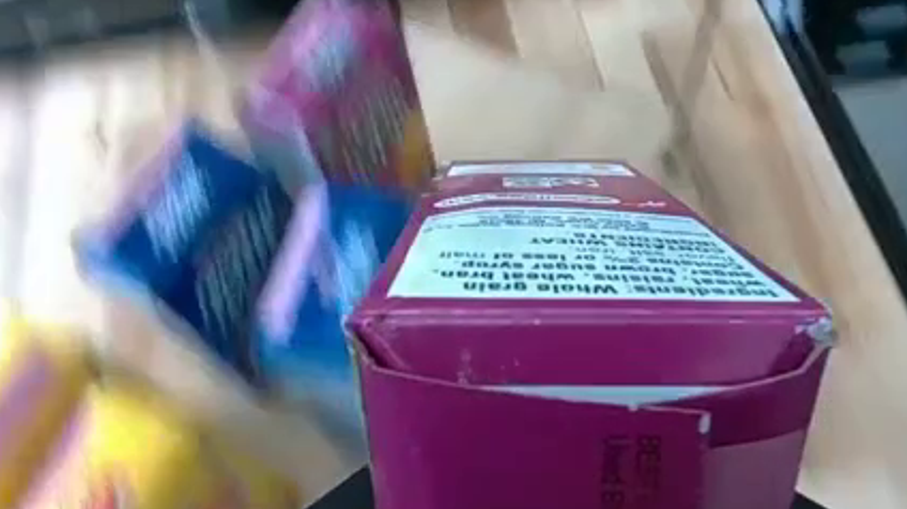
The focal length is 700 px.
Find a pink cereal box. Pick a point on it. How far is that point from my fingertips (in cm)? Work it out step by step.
Where the fingertips would meet: pixel (558, 466), depth ≈ 11.0 cm
Pink cereal box: pixel (587, 469), depth ≈ 6.1 cm
Forward = object depth - fingertip depth = 6.1 - 11.0 = -4.9 cm
Right of the fingertips ≈ -0.2 cm
Down from the fingertips ≈ -0.8 cm
Total distance = sqrt(forward^2 + right^2 + down^2) = sqrt((-4.9)^2 + (-0.2)^2 + (-0.8)^2) = 5.0 cm
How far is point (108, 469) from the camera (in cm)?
21.9
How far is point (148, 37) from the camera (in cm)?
54.9
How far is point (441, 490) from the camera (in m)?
0.063
